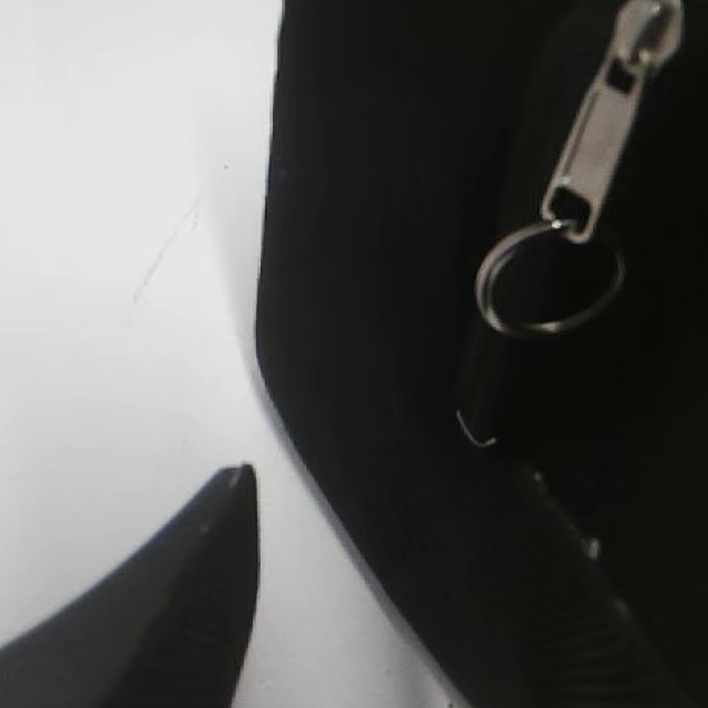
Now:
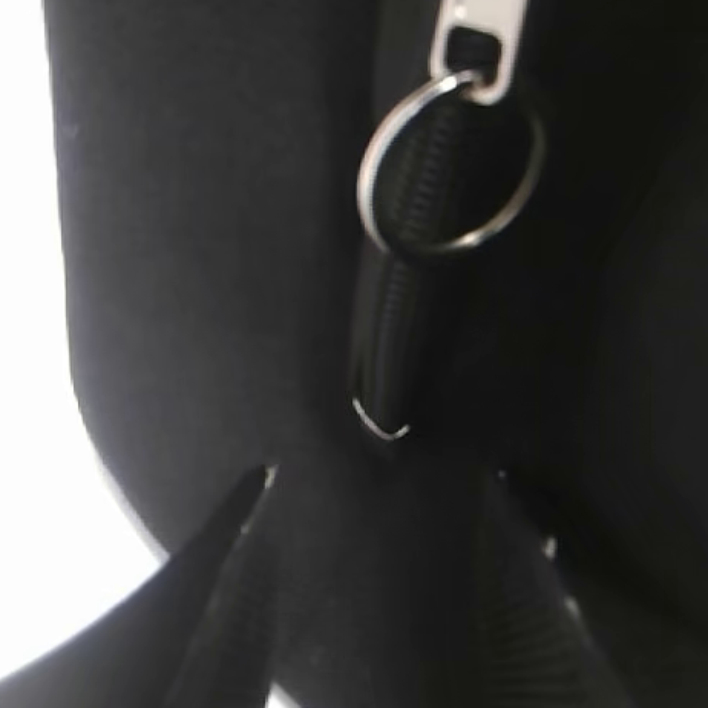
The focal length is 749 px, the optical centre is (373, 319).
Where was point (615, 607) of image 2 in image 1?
on the gripper
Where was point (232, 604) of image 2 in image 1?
on the gripper
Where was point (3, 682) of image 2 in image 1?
on the gripper
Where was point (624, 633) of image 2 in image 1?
on the gripper
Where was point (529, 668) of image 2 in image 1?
on the gripper
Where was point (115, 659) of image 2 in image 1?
on the gripper
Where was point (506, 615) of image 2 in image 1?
on the gripper
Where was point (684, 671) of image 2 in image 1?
on the gripper
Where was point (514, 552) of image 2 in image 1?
on the gripper
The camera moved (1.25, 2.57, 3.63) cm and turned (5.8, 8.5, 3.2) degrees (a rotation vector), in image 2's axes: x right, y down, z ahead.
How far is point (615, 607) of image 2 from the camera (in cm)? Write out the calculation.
In image 1: it moves with the camera, so can't triangulate
Estimated depth ≈ 7.9 cm
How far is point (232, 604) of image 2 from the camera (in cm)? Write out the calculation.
In image 1: it moves with the camera, so can't triangulate
Estimated depth ≈ 8.4 cm
